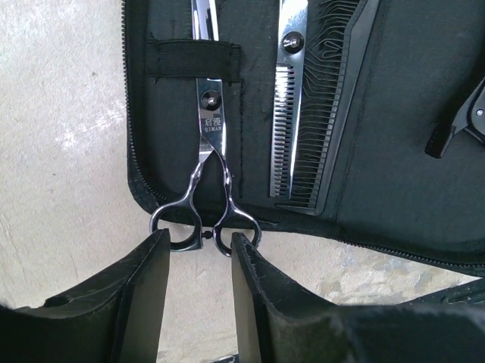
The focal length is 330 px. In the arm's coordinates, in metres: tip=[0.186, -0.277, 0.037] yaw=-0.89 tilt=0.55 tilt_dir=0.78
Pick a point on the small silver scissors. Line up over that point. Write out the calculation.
Small silver scissors: pixel (208, 26)
Where the gripper would land: (202, 224)
Gap right in the picture: about 0.003 m
Gap up in the picture: about 0.091 m
Picture right, in the arm's axes = (cos(yaw), sin(yaw)) = (cos(-0.89), sin(-0.89)) = (0.629, -0.777)
Picture up, in the arm's axes = (-sin(yaw), cos(yaw)) = (0.777, 0.629)
Move = gap right * picture right + gap up * picture up = 0.003 * (0.629, -0.777) + 0.091 * (0.777, 0.629) = (0.073, 0.055) m
Goal = tip + move = (0.186, -0.277) + (0.073, 0.055) = (0.259, -0.222) m
Distance to move = sqrt(0.073^2 + 0.055^2) = 0.091 m
Lined up before the move (within 0.02 m)? 0.091 >= 0.02, so no
